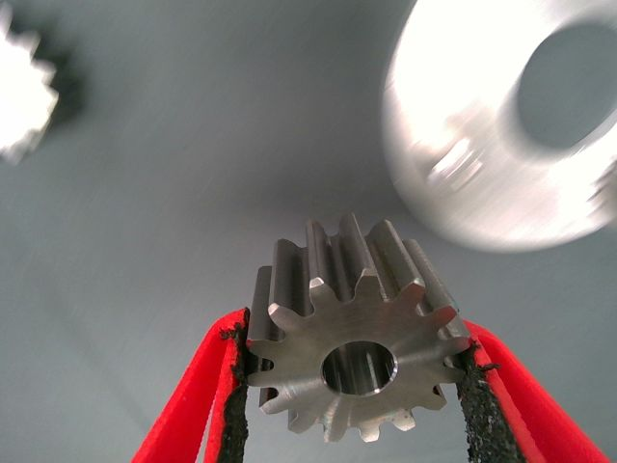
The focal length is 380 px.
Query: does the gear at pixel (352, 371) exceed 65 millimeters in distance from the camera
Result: Yes
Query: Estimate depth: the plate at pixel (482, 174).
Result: 161 millimeters, roughly.
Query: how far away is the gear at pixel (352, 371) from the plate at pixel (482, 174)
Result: approx 114 millimeters
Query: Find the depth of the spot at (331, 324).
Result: It's 75 millimeters away.
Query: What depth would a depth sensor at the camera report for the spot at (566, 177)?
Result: Approximately 165 millimeters.
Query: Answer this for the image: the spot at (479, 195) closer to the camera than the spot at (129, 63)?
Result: No
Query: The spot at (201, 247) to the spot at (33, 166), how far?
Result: That's roughly 74 millimeters.
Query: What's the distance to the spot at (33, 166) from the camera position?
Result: Estimated at 150 millimeters.
